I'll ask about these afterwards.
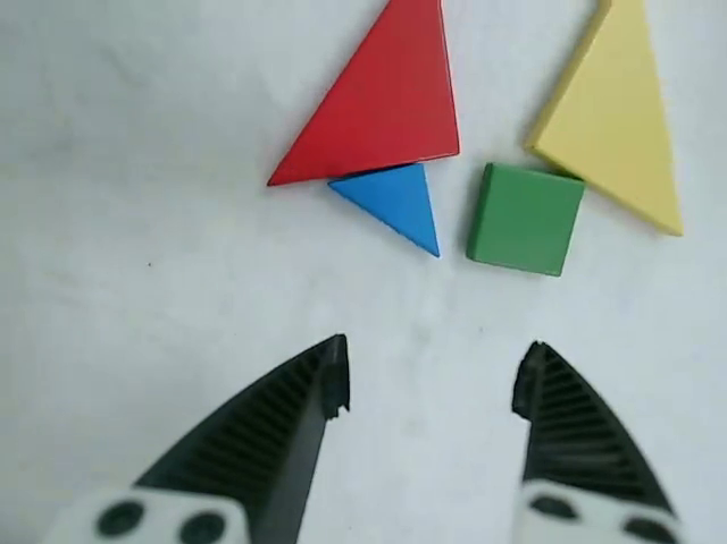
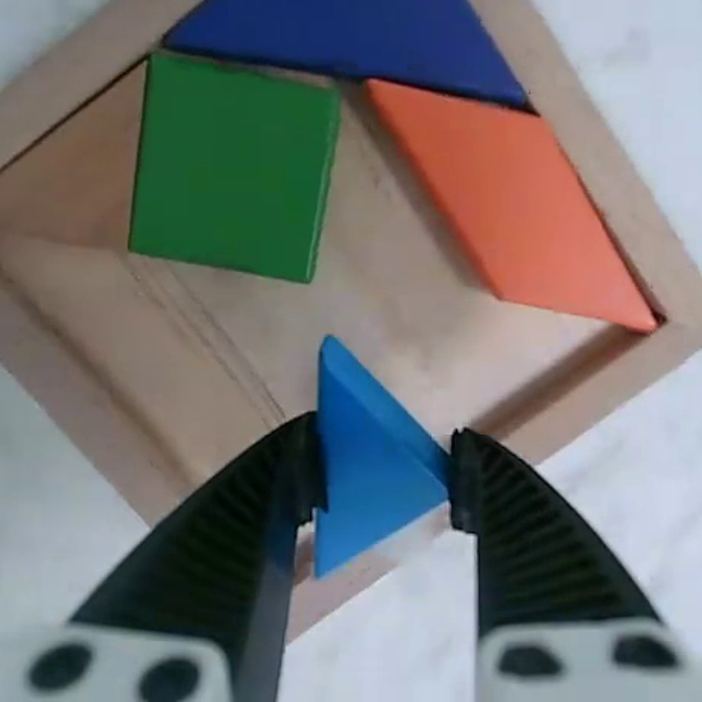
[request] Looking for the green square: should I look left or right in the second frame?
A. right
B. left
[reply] B
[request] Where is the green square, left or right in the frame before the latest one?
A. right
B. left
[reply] A
